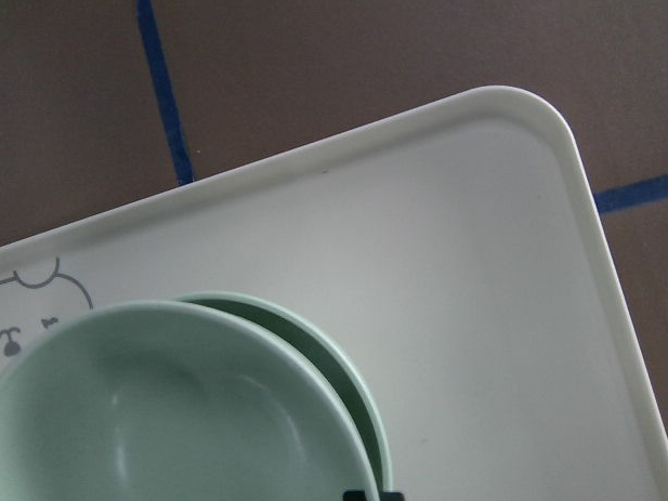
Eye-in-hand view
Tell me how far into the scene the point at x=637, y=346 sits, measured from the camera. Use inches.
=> 8.3 in
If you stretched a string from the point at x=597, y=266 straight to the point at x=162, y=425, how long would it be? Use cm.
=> 18.8 cm
